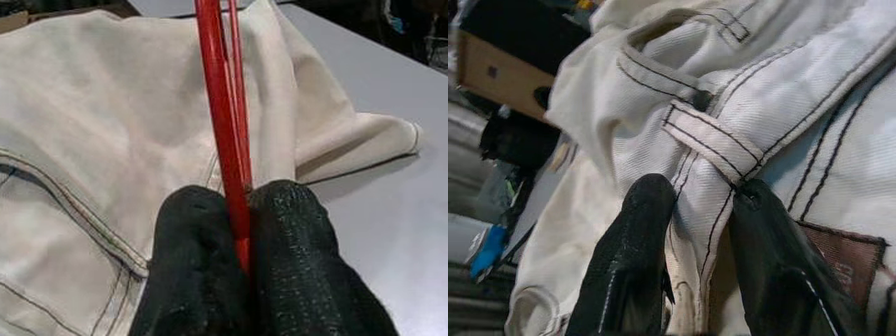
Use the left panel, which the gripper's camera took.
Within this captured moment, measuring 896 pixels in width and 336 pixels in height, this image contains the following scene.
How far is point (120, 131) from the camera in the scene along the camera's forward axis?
0.248 metres

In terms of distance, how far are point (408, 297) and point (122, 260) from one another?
0.127 meters

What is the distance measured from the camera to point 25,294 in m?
0.180

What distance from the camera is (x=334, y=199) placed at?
295 millimetres

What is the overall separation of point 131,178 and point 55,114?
0.045 m

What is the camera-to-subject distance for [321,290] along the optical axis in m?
0.062

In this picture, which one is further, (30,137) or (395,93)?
(395,93)

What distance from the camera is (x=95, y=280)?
19.6 centimetres

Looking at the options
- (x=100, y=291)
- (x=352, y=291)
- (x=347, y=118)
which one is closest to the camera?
(x=352, y=291)

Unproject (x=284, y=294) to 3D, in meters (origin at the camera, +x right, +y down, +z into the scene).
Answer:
(0.008, 0.016, 0.064)

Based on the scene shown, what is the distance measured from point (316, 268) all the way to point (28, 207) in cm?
15.5

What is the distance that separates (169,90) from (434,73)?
29.7 centimetres

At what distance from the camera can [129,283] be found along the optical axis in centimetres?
20.4

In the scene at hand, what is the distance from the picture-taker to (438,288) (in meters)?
0.231

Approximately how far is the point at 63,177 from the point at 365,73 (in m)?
0.341

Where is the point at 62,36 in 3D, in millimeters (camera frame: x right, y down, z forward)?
(-85, -69, 264)

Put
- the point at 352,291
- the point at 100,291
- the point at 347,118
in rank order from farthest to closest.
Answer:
the point at 347,118 > the point at 100,291 > the point at 352,291

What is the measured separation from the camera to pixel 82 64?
0.855ft

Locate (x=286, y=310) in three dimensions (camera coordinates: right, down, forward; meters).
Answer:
(0.008, 0.017, 0.062)

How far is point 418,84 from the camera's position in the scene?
44.2 cm

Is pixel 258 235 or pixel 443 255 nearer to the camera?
pixel 258 235

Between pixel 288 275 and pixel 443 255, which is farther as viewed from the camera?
pixel 443 255

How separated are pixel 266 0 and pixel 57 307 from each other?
0.709ft
